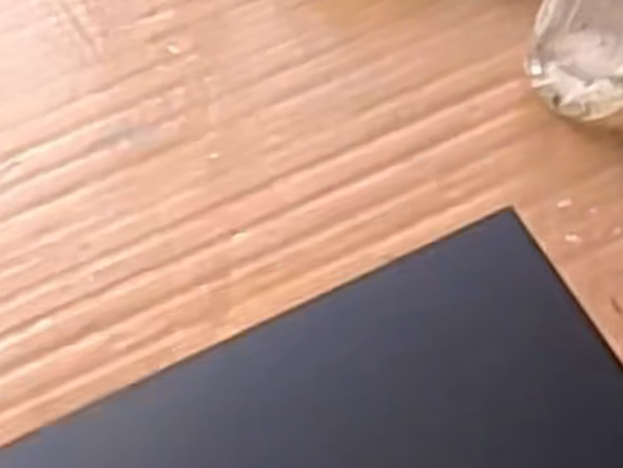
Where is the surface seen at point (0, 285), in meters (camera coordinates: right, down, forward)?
(-0.142, 0.024, 0.524)

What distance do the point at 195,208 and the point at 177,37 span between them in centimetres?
9.8

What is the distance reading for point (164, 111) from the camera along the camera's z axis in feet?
1.851

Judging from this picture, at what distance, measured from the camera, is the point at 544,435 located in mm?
419

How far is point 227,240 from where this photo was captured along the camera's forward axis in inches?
21.09

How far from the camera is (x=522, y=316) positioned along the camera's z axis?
1.392 feet

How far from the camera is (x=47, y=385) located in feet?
1.666

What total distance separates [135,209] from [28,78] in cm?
9.6

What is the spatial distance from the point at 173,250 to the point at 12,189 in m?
0.085

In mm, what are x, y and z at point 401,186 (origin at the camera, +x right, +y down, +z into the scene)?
(42, -23, 549)

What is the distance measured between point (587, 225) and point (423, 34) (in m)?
0.128

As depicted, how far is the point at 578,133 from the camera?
56.4cm

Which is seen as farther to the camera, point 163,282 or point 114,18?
point 114,18

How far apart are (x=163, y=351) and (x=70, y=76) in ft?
0.507

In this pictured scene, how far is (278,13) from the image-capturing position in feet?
1.934

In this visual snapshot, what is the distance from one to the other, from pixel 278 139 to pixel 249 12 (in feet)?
0.252

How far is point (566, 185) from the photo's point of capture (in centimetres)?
55.1

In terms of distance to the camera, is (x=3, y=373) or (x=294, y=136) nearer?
(x=3, y=373)

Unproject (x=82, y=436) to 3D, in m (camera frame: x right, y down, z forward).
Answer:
(-0.087, 0.077, 0.446)

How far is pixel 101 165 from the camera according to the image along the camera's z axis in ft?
1.808
